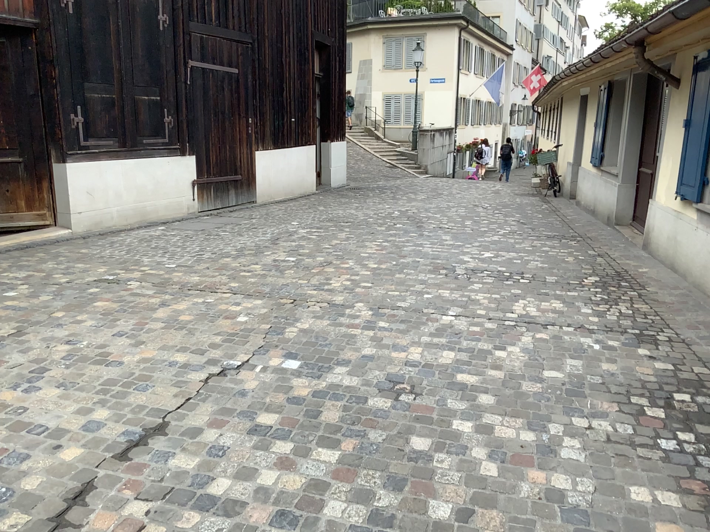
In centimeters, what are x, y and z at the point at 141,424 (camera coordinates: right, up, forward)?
(-94, -72, 268)

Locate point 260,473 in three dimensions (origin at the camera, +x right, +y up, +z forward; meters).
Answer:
(-0.35, -0.81, 2.31)

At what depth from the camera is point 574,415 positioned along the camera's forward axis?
273cm

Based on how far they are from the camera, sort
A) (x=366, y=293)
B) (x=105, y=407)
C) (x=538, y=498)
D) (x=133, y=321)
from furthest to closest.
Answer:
(x=366, y=293) → (x=133, y=321) → (x=105, y=407) → (x=538, y=498)

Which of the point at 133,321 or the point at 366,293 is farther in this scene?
the point at 366,293

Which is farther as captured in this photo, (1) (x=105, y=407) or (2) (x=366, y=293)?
(2) (x=366, y=293)

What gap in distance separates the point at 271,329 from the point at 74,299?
1.72 metres

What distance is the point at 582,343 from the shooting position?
361cm

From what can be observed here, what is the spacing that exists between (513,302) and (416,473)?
95.6 inches

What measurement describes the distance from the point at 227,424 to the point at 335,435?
502mm

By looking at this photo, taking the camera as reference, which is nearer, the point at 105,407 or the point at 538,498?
the point at 538,498

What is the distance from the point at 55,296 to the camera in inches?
180

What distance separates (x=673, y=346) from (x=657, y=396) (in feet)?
2.67

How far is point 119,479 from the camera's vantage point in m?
2.27

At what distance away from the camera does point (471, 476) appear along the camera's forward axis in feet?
7.50

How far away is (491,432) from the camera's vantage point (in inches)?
102

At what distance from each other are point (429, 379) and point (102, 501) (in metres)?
1.66

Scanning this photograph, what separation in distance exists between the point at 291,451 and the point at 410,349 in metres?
1.25

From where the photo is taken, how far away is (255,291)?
471cm

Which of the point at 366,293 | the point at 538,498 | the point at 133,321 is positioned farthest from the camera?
the point at 366,293

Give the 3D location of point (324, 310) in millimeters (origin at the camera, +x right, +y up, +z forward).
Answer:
(-176, -315, 4219)

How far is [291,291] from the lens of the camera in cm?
470

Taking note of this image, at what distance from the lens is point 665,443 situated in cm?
251
